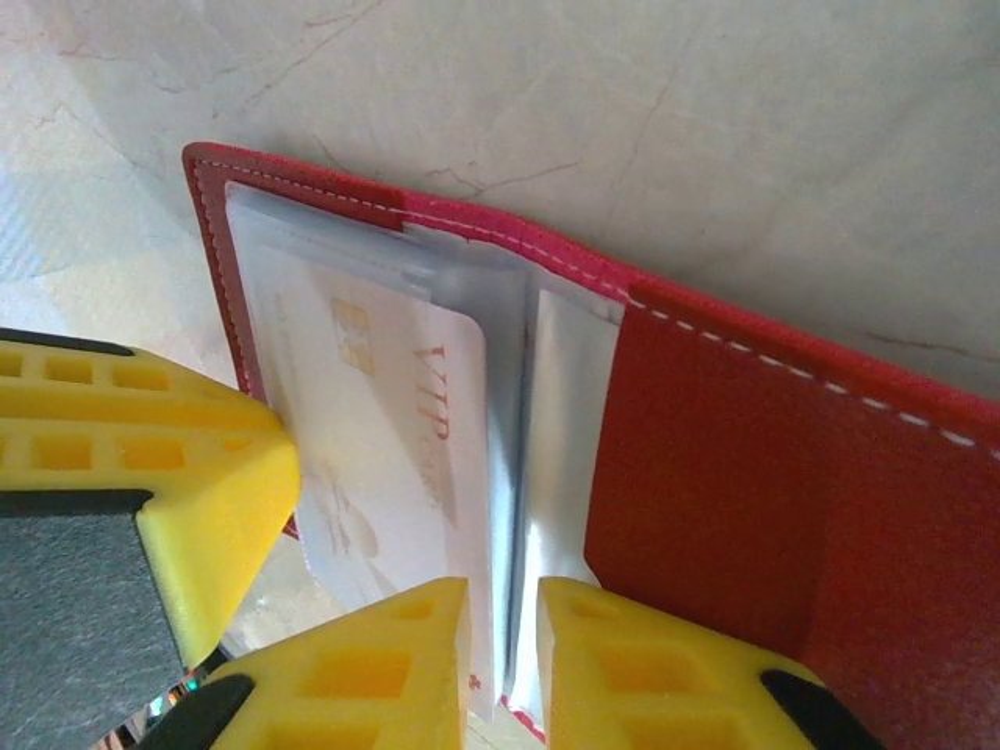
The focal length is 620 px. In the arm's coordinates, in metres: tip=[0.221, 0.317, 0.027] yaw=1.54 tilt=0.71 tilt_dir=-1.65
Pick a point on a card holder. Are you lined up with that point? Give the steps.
Card holder: pixel (797, 492)
Where the gripper would land if it went straight down: (516, 596)
Offset right in the picture ≈ 0.035 m
Offset up in the picture ≈ 0.036 m
Picture right, in the arm's axes = (cos(yaw), sin(yaw)) = (cos(1.54), sin(1.54)) = (0.031, 1.000)
Picture up, in the arm's axes = (-sin(yaw), cos(yaw)) = (-1.000, 0.031)
Move = offset right × picture right + offset up × picture up = 0.035 × (0.031, 1.000) + 0.036 × (-1.000, 0.031) = (-0.035, 0.036) m
New position = tip + move = (0.221, 0.317) + (-0.035, 0.036) = (0.186, 0.353) m
Length of the move = √((-0.035)² + 0.036²) = 0.050 m
Lined up (within 0.02 m)? 0.050 ≥ 0.02, so no
